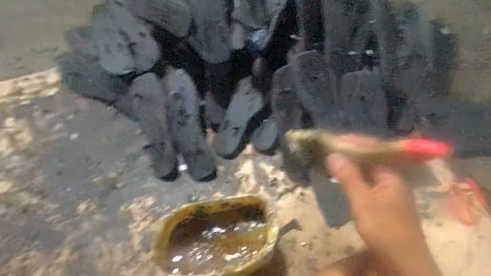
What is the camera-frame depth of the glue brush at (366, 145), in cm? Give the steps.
Edges: (286, 144), (452, 149)
Actual size across the line of sight ≈ 17.5 cm
Size in the image = √((452 − 286)² + (149 − 144)²) = 166 px
Focal length ≈ 290 px
Depth = focal length × actual size / size in the image = 290 × 17.5 / 166 = 30.6 cm
